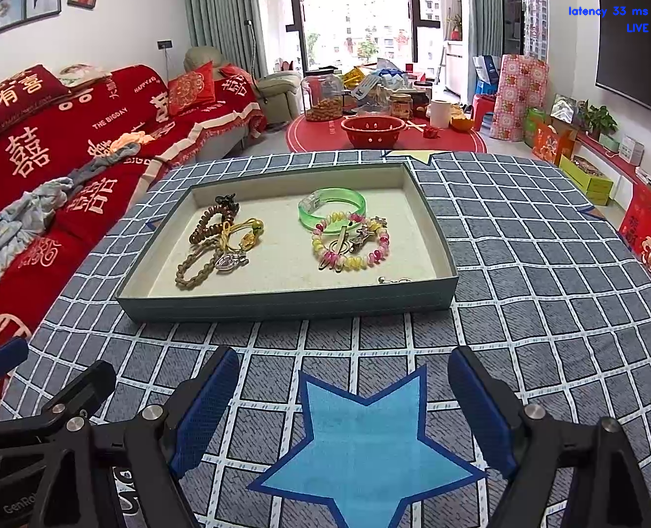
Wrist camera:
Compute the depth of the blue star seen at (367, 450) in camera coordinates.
0.151 metres.
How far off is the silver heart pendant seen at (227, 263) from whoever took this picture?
0.285 metres.
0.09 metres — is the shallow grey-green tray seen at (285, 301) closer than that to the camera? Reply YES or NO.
NO.
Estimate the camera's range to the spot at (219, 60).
2.273 metres.
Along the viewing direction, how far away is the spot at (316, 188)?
0.377 metres.
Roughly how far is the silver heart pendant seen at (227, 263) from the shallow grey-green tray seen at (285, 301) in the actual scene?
0.101 metres.
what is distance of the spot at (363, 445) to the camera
0.154 metres.
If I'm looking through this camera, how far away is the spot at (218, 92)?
1.818 metres.
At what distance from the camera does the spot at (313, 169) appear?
0.367 metres.
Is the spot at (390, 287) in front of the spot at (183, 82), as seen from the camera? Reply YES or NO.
YES.
